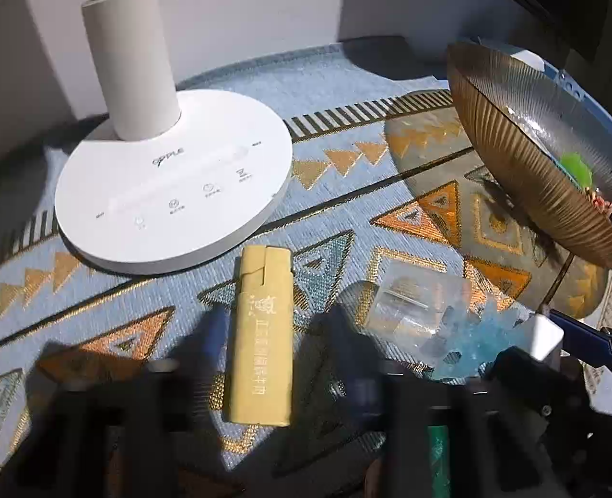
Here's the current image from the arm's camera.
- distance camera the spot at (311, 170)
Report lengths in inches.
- I'd say 7.1 inches.
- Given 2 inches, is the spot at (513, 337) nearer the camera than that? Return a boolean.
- false
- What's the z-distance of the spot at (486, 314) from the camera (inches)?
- Depth: 5.4 inches.
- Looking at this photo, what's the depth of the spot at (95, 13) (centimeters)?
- The depth is 8.4 centimeters.
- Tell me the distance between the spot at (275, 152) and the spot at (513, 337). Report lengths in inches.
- Approximately 6.8 inches.
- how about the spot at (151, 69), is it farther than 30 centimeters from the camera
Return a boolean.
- false
